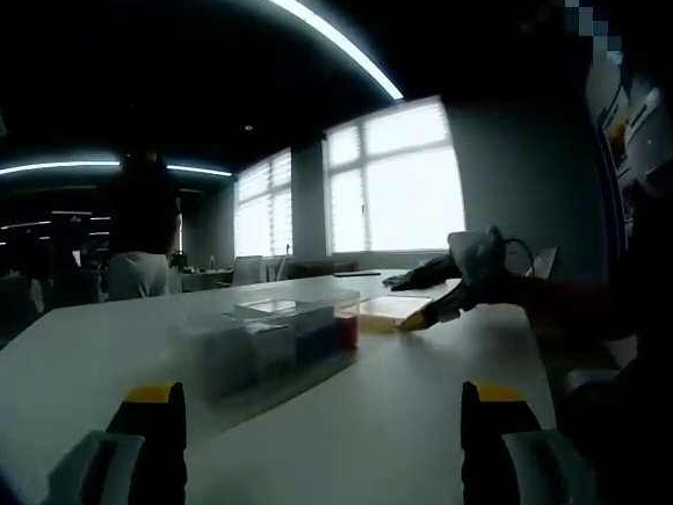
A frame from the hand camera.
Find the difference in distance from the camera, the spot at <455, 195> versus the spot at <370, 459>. Close to 200 centimeters.
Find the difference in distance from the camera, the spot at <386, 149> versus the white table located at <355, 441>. Close to 240 centimeters.
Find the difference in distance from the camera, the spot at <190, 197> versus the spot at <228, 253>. Close to 87 centimeters.
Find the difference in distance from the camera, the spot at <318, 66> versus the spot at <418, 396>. Close to 192 centimeters.
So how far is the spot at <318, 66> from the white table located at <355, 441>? roughly 293 centimeters
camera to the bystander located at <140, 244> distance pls 100 centimeters or so.
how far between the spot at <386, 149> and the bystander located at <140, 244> Straight line: 247 centimeters.
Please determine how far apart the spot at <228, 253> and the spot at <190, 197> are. About 227 centimeters apart.
